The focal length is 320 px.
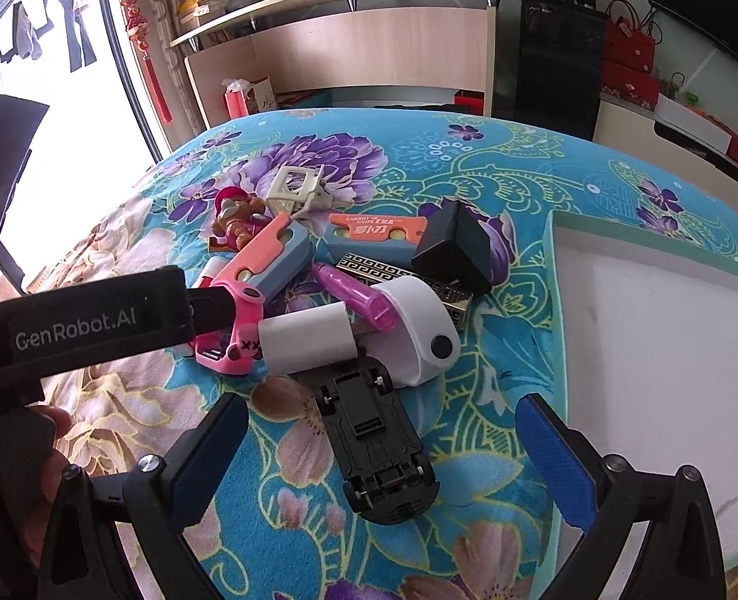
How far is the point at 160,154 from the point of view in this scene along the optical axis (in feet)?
4.06

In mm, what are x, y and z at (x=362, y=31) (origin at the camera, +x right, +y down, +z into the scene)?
(-43, -1194, 1039)

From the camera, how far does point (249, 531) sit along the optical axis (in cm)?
11.1

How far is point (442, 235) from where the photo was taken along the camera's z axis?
16.5cm

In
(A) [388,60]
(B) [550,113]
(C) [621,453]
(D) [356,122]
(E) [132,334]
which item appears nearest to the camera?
(E) [132,334]

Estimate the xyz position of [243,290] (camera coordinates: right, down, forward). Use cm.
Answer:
(-6.1, -0.5, 14.6)

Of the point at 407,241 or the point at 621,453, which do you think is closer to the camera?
the point at 621,453

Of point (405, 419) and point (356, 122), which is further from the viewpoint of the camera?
point (356, 122)

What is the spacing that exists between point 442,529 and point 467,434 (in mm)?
46

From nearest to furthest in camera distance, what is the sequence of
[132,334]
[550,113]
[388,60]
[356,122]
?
[132,334] → [356,122] → [550,113] → [388,60]

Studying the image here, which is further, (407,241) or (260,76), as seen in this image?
(260,76)

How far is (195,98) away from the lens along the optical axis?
3.585ft

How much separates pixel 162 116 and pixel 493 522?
5.462 ft

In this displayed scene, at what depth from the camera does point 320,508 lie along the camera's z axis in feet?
0.39

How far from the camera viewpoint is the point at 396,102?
4.689 feet

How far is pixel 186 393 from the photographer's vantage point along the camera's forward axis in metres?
0.16

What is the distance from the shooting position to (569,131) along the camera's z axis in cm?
92.3

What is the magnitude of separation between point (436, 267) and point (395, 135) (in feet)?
0.78

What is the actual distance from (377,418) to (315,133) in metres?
0.37

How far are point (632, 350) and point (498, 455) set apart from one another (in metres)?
0.11

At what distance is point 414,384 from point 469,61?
4.635 feet

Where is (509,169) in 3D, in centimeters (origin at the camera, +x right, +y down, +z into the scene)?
(13.5, -12.8, 26.9)

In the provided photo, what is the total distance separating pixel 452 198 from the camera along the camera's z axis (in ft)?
0.82
